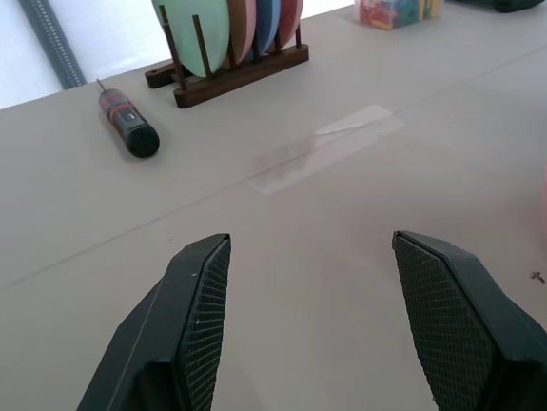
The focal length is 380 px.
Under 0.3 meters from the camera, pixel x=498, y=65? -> no
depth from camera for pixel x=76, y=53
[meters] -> 0.823 meters
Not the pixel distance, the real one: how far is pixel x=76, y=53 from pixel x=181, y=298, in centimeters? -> 92.5 centimeters
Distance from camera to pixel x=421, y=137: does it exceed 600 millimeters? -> no
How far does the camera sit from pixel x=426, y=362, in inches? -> 3.2 inches
